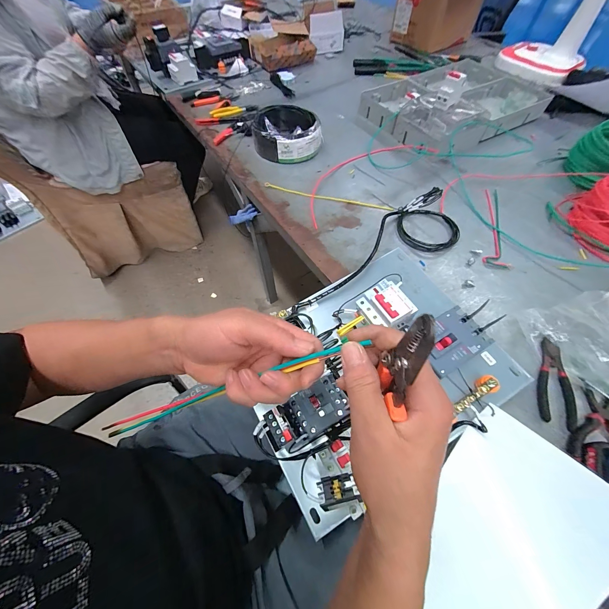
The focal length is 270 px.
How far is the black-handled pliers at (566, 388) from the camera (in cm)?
44.7
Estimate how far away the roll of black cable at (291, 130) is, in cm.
78.9
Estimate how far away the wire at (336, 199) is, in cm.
69.0
